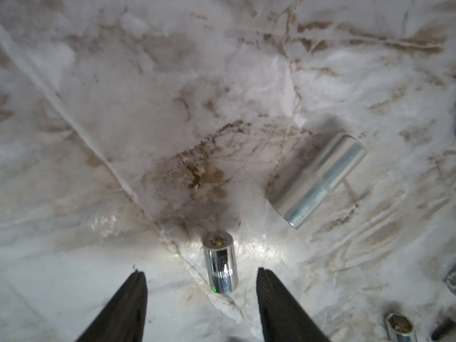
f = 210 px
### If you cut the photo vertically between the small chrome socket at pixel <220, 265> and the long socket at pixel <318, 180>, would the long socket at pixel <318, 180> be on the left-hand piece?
No.

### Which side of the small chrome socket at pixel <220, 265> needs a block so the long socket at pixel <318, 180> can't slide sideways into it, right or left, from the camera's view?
Right.

